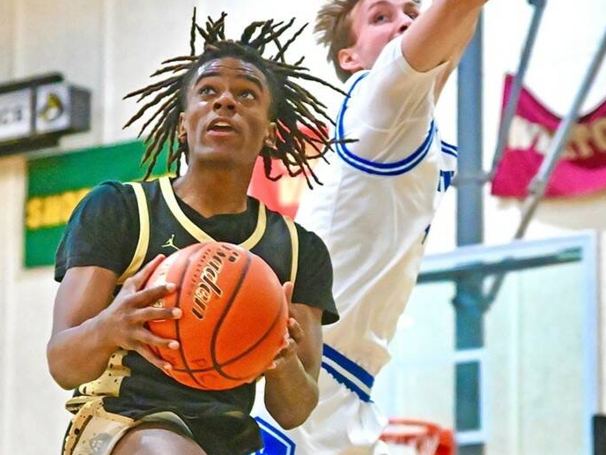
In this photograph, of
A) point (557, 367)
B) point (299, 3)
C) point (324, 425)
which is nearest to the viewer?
point (324, 425)

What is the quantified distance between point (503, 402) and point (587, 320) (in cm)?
74

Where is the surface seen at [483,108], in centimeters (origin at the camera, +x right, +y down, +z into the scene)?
(125, -82, 1597)

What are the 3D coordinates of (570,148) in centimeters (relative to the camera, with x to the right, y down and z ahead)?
(180, -53, 1552)

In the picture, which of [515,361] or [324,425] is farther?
[515,361]

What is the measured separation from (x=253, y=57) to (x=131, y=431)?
1.14m

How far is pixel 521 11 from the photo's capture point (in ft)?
52.8

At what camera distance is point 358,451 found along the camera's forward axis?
6.96m

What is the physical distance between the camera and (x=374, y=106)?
23.5 feet

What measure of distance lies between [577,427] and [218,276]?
365 inches

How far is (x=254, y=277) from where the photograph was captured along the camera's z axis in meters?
5.10

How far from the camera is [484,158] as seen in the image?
15905 millimetres

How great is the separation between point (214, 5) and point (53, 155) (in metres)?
3.09

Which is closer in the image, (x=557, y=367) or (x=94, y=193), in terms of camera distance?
(x=94, y=193)

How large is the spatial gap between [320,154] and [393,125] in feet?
2.35

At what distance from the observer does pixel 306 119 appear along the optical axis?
6.67 m

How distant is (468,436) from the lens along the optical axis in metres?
14.7

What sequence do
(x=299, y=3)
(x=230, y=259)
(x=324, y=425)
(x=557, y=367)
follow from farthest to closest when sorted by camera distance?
(x=299, y=3) → (x=557, y=367) → (x=324, y=425) → (x=230, y=259)

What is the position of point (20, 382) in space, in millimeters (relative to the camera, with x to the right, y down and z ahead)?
(-2508, 1373, 20446)

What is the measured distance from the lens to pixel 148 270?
5.07m

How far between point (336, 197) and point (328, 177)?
5.7 inches

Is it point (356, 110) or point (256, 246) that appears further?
point (356, 110)

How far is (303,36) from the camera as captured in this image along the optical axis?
53.4 ft
